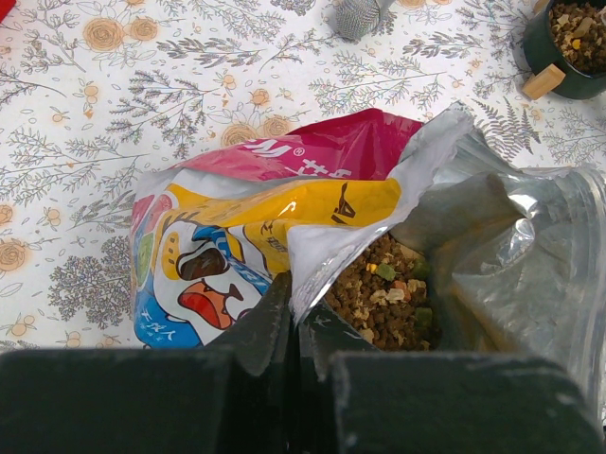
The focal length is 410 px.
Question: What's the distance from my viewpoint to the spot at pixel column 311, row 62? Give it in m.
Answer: 0.457m

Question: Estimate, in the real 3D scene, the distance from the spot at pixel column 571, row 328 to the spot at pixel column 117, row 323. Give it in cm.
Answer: 34.8cm

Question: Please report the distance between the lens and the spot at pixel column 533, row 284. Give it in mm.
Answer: 210mm

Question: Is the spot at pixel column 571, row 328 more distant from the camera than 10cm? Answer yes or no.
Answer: Yes

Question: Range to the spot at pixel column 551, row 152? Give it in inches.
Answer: 19.2in

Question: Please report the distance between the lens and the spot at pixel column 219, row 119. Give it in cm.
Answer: 42.5cm

